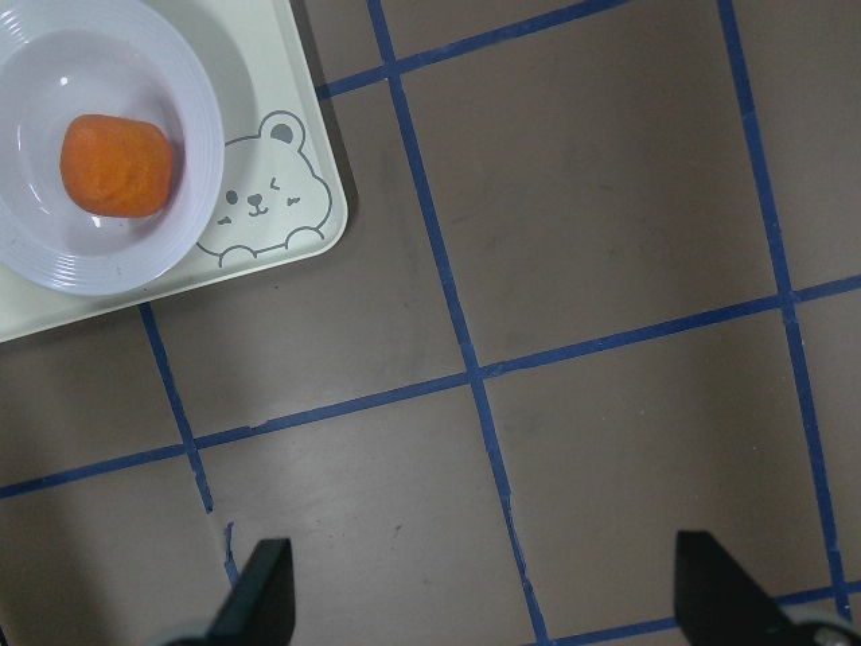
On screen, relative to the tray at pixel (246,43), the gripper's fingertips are lower.
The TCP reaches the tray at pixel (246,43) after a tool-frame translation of 15 cm to the left, 24 cm up and 32 cm forward.
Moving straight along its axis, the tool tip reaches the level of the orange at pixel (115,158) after 28 cm.
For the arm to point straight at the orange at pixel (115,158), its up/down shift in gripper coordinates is 15 cm up.
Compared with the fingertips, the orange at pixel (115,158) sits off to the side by 23 cm to the left.
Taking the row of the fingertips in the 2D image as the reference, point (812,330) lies above it.
